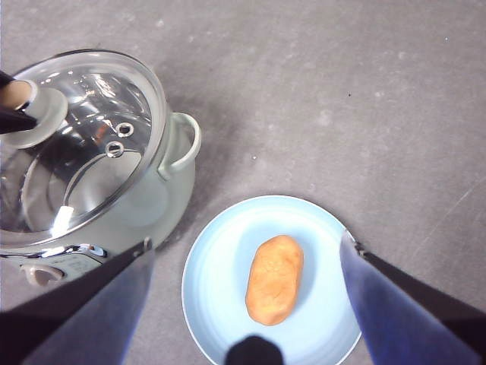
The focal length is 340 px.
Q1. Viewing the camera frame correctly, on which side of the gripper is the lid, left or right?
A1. Left

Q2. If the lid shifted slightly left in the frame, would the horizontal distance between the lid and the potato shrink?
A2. No

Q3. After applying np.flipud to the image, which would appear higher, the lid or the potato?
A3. The potato

